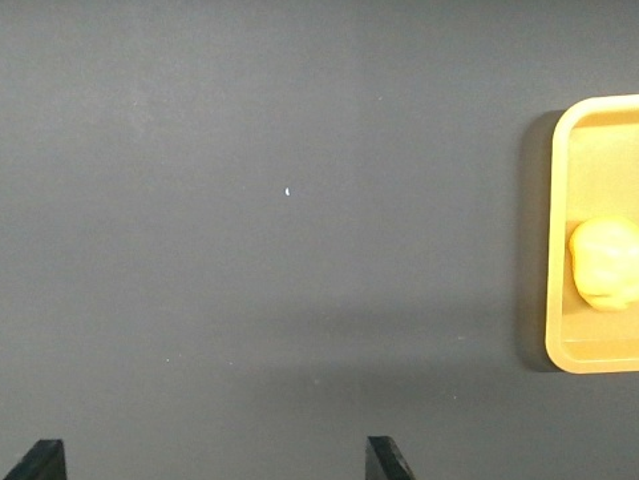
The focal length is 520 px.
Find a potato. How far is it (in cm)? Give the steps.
Location: (611, 263)
Edge pixels: (611, 217), (611, 311)
Apparent size = 311 - 217 = 94 px
True size ≈ 8.8 cm
Distance from the camera = focal length × true size / apparent size = 520 × 8.8 / 94 = 48.7 cm
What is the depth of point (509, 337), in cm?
52.5
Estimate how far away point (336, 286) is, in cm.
52.2
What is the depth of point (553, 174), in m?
0.469
